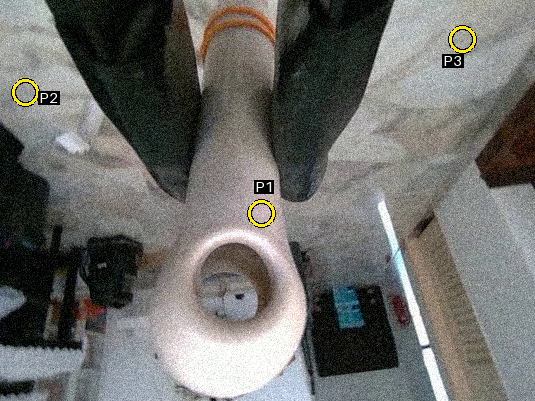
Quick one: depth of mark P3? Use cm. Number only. 101.0
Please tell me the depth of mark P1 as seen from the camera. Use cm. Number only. 6.6
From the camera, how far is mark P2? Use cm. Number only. 100.0
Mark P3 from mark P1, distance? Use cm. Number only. 121.0
